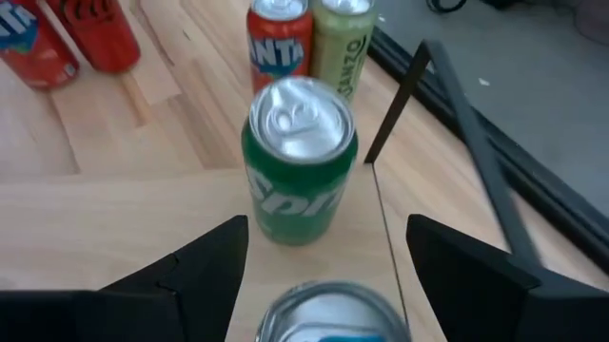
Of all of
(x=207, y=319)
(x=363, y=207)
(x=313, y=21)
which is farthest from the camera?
(x=313, y=21)

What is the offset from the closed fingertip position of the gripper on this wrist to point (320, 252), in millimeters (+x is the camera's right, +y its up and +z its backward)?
(3, -44, -137)

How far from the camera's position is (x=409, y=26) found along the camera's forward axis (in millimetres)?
1833

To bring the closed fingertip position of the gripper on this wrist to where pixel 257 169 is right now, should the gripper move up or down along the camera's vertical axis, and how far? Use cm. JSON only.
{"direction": "up", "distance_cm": 2.1}

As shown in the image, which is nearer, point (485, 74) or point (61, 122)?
point (61, 122)

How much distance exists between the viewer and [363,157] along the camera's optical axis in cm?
35.0

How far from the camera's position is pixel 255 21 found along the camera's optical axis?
283mm

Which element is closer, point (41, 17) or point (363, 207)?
point (363, 207)

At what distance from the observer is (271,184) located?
0.518ft

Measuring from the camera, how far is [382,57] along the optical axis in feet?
1.380

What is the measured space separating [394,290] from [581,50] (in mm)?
2356

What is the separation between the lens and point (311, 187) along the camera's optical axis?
15.8 centimetres

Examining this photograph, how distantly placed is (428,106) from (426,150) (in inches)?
2.58

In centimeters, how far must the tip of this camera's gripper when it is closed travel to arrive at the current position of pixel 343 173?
5.7

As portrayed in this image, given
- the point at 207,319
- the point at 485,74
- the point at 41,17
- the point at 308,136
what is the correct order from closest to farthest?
the point at 207,319 → the point at 308,136 → the point at 41,17 → the point at 485,74

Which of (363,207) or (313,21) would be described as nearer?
(363,207)

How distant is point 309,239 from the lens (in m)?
0.236

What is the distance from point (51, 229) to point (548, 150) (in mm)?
1784

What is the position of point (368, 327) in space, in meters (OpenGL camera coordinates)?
(0.047, -0.109, -0.218)

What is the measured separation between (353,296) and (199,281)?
18.4 cm

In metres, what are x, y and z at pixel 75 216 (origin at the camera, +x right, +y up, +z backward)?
(-0.186, -0.035, -0.251)

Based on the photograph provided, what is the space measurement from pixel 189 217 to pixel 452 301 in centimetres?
21.9

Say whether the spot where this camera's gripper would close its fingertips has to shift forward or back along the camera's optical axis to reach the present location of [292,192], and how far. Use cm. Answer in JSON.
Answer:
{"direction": "forward", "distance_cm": 5.0}

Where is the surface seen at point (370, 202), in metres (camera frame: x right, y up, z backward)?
(0.060, -0.025, -0.271)

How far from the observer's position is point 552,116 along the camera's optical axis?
152.4 centimetres

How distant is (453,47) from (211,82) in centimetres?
178.3

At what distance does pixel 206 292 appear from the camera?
7.0 cm
